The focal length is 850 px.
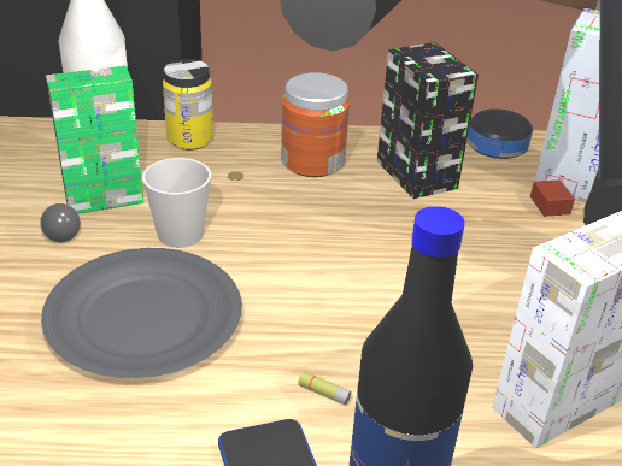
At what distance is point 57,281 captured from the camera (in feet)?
3.03

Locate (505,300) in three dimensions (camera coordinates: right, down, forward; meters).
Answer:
(0.210, 0.073, 0.930)

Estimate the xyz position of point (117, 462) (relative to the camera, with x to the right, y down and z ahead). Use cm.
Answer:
(-16.8, 20.0, 72.6)

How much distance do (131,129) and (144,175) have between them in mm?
69

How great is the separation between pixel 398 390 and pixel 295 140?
1.905 ft

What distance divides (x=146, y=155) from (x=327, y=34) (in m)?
0.56

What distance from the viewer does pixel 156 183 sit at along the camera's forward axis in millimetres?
982

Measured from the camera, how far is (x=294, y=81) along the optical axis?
1.09m

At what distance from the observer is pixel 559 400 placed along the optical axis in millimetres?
736

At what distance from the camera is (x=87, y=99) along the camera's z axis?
37.36 inches

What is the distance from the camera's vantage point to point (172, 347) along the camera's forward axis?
0.84 metres

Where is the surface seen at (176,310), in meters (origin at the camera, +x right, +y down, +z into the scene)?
(-0.141, 0.081, 0.887)

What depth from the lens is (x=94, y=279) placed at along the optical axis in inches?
35.88

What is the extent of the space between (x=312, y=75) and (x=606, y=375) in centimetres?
54.2

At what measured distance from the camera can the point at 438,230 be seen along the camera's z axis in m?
0.51

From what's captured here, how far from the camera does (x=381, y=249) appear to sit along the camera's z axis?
99.5cm
